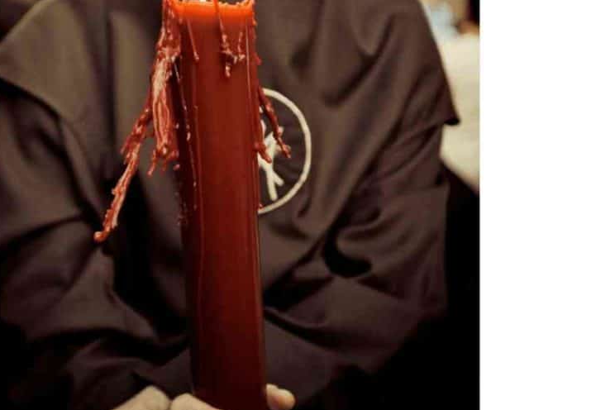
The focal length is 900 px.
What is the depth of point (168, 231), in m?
1.000
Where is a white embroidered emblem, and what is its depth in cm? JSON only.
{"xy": [281, 166], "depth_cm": 101.8}
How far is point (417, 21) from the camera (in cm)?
103.6
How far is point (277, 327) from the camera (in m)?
1.010
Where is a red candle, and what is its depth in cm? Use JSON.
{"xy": [221, 208], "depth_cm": 72.4}
